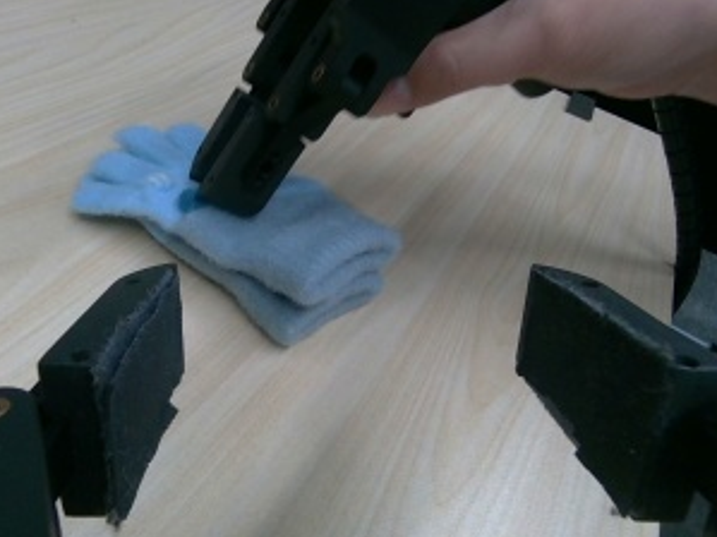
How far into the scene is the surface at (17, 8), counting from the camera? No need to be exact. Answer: 315 mm
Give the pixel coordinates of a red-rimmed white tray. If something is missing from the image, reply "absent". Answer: absent
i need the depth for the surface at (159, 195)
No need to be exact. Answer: 195 mm
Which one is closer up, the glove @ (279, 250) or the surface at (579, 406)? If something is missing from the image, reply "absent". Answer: The surface at (579, 406)
